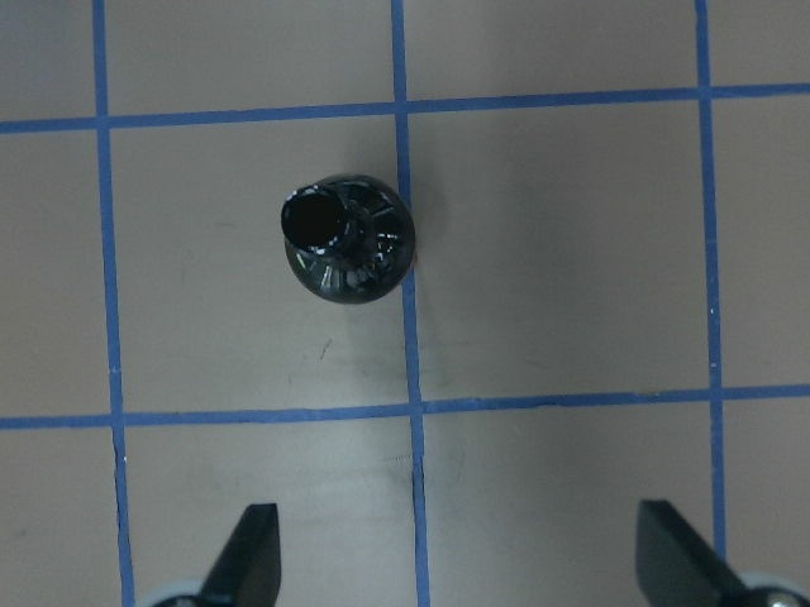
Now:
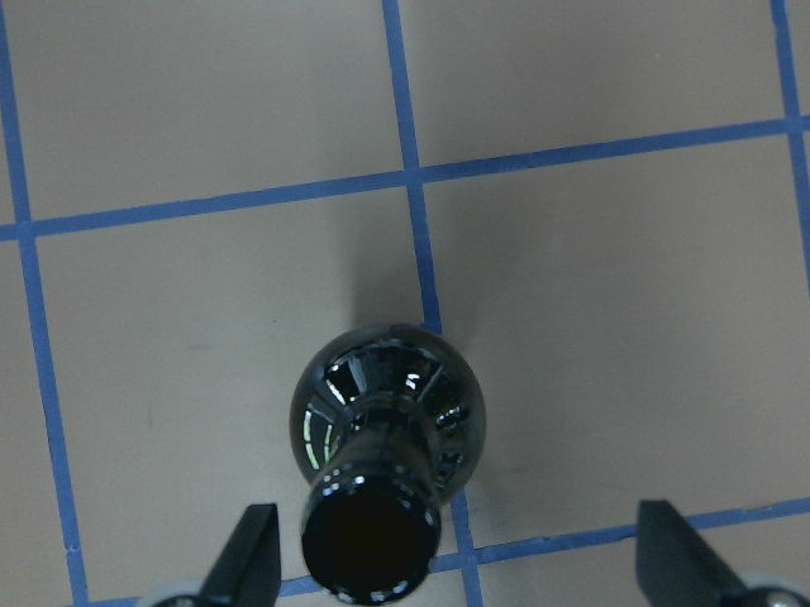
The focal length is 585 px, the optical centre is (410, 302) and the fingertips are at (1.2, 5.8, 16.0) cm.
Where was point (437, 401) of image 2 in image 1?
[383, 225]
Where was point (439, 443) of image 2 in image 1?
[375, 245]
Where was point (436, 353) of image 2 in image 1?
[391, 199]
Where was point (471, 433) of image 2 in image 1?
[402, 257]
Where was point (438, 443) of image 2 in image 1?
[374, 244]
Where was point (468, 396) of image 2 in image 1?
[406, 229]
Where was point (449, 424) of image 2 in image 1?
[387, 243]
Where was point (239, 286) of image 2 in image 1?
[260, 180]
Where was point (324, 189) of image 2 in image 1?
[332, 111]
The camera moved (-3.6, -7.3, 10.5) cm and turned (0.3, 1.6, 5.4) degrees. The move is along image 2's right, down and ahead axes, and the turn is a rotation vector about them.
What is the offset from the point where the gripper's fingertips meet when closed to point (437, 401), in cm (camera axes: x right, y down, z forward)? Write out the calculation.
Same point in image 1: (383, 225)
Lens distortion: small
Corrected for the turn = (383, 225) rotated by (-0.3, -1.6, -5.4) degrees = (360, 232)
Parallax in y = 232 − 401 = -169 px
Pixels from centre = 232 − 302 = -70 px
Depth = (focal length × move down − pixels from centre × move ahead) ÷ parallax = (585 × (-7.3) − (-70) × 10.5) ÷ (-169) = (-4270.5 − (-735)) ÷ (-169) = -3535.5 ÷ (-169) = 20.9 cm
Right of the camera = (x − centre x) × depth ÷ focal length = (437 − 410) × 20.9 ÷ 585 = 1.0 cm
Down from the camera = (y − centre y) × depth ÷ focal length = (401 − 302) × 20.9 ÷ 585 = 3.5 cm
From the fingertips = (right, down, depth) − fingertips = (1.0, 3.5, 20.9) − (1.2, 5.8, 16.0) = (-0.2, -2.3, 4.9) cm
Between the fingers? no
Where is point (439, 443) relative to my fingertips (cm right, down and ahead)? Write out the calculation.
Same point in image 1: (375, 245)
Lens distortion: small
Corrected for the turn = (375, 245) rotated by (-0.3, -1.6, -5.4) degrees = (354, 252)
Parallax in y = 252 − 443 = -191 px
Pixels from centre = 252 − 302 = -50 px
Depth = (focal length × move down − pixels from centre × move ahead) ÷ parallax = (585 × (-7.3) − (-50) × 10.5) ÷ (-191) = (-4270.5 − (-525)) ÷ (-191) = -3745.5 ÷ (-191) = 19.6 cm
Right of the camera = (x − centre x) × depth ÷ focal length = (439 − 410) × 19.6 ÷ 585 = 1.0 cm
Down from the camera = (y − centre y) × depth ÷ focal length = (443 − 302) × 19.6 ÷ 585 = 4.7 cm
From the fingertips = (right, down, depth) − fingertips = (1.0, 4.7, 19.6) − (1.2, 5.8, 16.0) = (-0.2, -1.1, 3.6) cm
Between the fingers? no
